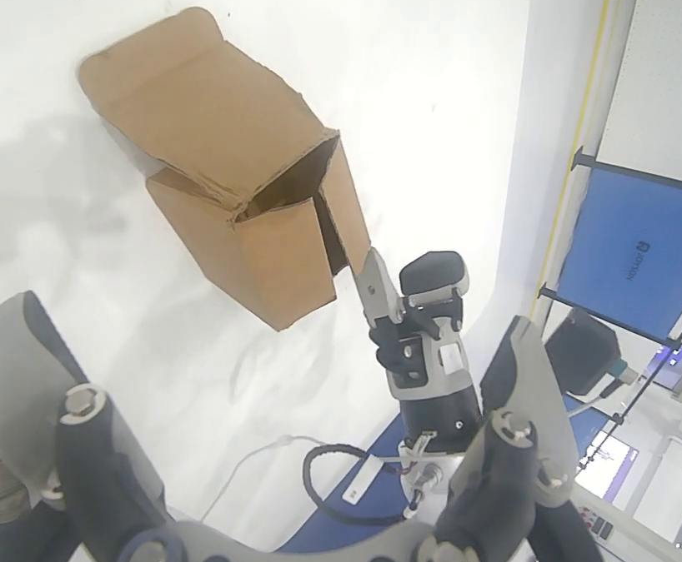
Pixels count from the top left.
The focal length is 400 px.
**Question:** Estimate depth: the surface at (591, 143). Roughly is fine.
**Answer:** Approximately 2.95 metres.

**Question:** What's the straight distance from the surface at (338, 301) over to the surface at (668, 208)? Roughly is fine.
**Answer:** Approximately 3.33 metres.

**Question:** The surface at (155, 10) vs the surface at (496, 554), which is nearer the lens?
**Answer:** The surface at (496, 554).

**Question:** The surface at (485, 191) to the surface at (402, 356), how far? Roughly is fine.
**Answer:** Approximately 0.38 metres.

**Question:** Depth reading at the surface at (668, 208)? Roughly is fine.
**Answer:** Approximately 2.83 metres.

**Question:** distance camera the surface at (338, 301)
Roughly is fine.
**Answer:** Approximately 0.41 metres.

